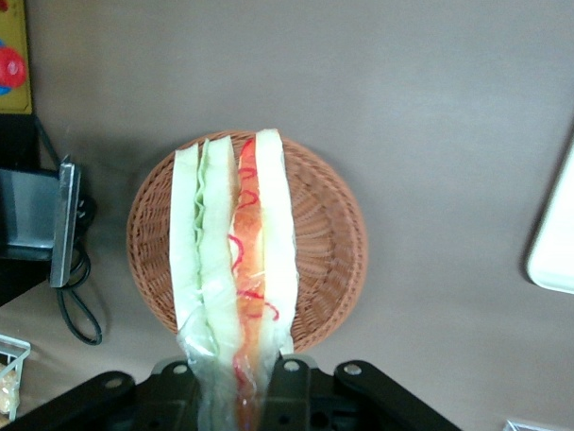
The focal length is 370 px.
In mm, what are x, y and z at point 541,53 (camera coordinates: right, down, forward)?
(288, -183, 414)

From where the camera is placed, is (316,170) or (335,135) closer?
(316,170)

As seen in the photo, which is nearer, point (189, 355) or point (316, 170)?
point (189, 355)

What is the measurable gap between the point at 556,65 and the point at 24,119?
63.2 centimetres

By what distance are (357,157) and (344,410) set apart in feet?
1.261

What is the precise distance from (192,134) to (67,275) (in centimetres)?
22.9

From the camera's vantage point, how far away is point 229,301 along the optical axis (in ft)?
0.397

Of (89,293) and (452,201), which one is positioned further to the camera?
(89,293)

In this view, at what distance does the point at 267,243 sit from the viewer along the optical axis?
0.129 m

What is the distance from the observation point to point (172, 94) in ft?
1.486

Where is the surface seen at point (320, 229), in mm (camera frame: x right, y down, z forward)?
(43, 17, 469)

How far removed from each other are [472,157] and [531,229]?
0.124 metres

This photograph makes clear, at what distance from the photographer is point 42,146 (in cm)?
47.8

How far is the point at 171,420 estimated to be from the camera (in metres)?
0.085

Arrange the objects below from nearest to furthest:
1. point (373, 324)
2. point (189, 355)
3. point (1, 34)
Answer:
point (189, 355) → point (1, 34) → point (373, 324)

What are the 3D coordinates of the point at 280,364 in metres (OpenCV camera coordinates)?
(-0.002, 0.047, 0.116)

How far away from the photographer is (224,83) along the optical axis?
0.445 m

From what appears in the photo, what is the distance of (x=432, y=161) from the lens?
0.452 metres

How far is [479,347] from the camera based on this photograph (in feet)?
1.680

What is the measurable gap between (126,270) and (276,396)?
0.482 metres

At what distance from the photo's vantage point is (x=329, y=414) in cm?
10.5

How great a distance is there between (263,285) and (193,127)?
0.380 metres

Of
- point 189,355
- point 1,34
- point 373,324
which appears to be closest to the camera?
point 189,355
